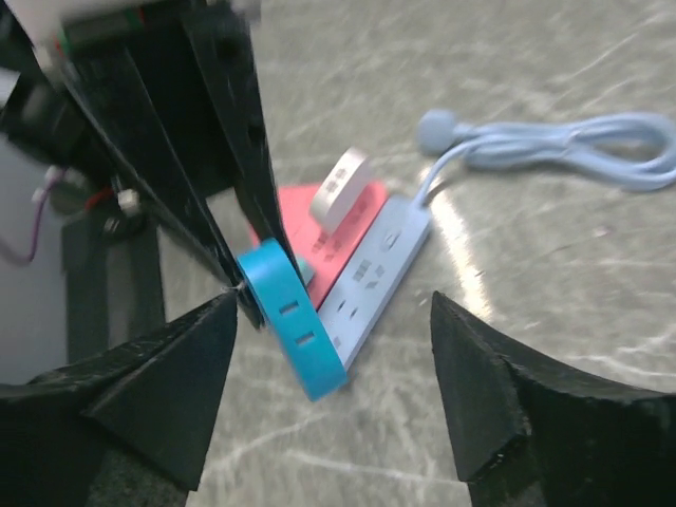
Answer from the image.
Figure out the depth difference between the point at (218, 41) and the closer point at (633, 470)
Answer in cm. 9.6
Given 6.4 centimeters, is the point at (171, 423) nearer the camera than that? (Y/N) N.
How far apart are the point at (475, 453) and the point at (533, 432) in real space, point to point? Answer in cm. 3.5
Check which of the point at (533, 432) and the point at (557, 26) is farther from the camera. point at (557, 26)
